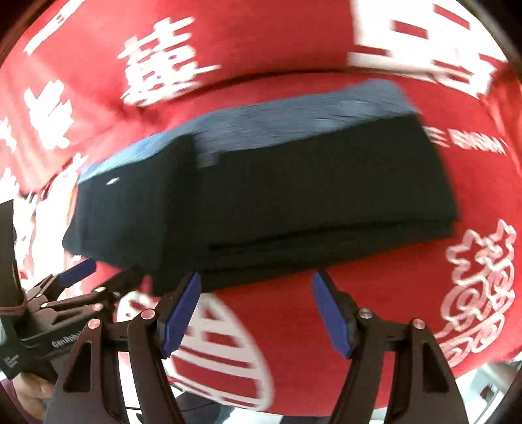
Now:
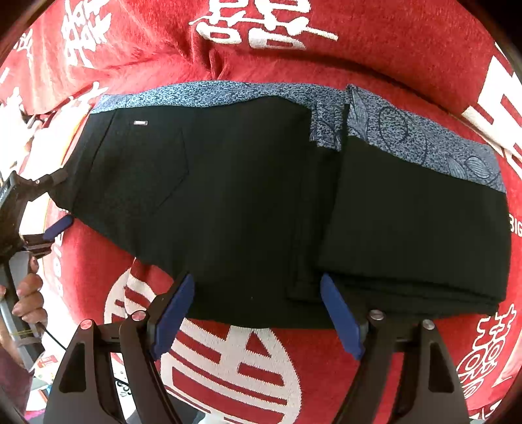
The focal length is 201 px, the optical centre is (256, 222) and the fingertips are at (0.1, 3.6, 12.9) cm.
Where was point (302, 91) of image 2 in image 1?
[200, 123]
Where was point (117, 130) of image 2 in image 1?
[99, 191]
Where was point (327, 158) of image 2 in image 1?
[213, 171]
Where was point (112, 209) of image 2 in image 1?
[106, 245]
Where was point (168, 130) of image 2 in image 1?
[129, 180]
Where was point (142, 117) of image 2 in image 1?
[113, 175]
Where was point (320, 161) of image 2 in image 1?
[209, 175]
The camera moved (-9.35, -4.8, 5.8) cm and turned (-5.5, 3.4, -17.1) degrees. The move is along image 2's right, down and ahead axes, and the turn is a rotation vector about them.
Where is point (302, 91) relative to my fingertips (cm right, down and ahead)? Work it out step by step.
In image 1: (200, 123)
Lens distortion: too large to triangulate
Estimated depth ~ 14.7 cm
Right of the camera ~ 4.1 cm
Down from the camera ~ -11.7 cm
From the fingertips = (right, down, depth) - fingertips = (4.1, -11.7, 14.7) - (0.1, 3.6, 12.9) = (4.0, -15.3, 1.8) cm
Between the fingers? no
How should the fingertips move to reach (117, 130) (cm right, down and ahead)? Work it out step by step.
In image 1: (99, 191)
Lens distortion: too large to triangulate
Estimated depth ~ 19.5 cm
Right of the camera ~ -18.2 cm
Down from the camera ~ -12.0 cm
From the fingertips = (right, down, depth) - fingertips = (-18.2, -12.0, 19.5) - (0.1, 3.6, 12.9) = (-18.3, -15.6, 6.6) cm
Between the fingers? no
